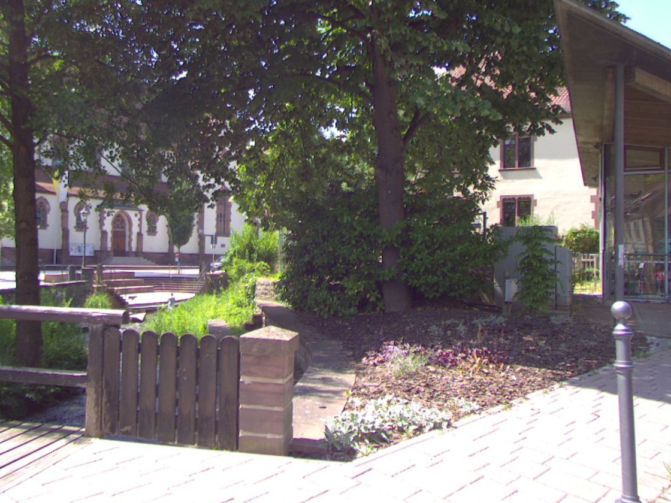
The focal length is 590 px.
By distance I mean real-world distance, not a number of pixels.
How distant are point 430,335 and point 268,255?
1205cm

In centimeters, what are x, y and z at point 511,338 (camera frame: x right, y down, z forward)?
(231, 111, 844)

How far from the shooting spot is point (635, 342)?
8282 millimetres

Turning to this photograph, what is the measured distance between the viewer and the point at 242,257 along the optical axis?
2029 cm

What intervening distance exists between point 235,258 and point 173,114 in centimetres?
855

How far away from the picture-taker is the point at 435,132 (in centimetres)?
1441

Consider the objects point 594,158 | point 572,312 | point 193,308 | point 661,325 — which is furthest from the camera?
point 193,308

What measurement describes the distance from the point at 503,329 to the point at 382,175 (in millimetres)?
3812

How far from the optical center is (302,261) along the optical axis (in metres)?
12.9

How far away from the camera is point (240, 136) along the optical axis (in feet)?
45.8

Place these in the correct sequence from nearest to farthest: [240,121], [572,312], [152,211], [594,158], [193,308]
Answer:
[572,312] → [240,121] → [152,211] → [594,158] → [193,308]

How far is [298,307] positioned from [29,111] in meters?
7.35

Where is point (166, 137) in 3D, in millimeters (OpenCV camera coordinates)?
(-3494, -2258, 11845)

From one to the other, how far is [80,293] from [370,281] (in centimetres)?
1868

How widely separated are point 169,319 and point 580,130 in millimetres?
12199

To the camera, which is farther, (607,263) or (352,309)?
(607,263)

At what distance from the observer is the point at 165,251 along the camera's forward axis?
6287cm

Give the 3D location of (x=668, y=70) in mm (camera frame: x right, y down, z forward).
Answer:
(5199, -2767, 10252)

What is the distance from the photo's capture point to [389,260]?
38.2ft

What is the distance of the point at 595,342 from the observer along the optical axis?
8254 millimetres

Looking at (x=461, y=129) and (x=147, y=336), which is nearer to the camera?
(x=461, y=129)

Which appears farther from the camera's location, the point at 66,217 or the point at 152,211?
the point at 66,217

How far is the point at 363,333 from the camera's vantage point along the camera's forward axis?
947 cm
